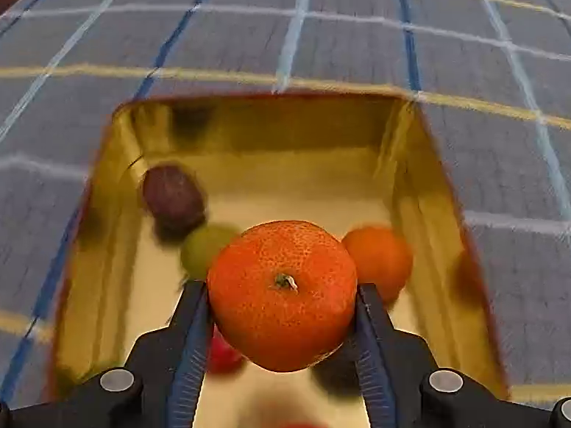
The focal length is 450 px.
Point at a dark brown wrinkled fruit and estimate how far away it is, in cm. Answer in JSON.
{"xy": [172, 194], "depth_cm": 23.5}
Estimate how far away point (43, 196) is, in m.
0.263
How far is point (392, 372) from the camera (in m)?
0.077
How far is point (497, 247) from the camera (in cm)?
24.4
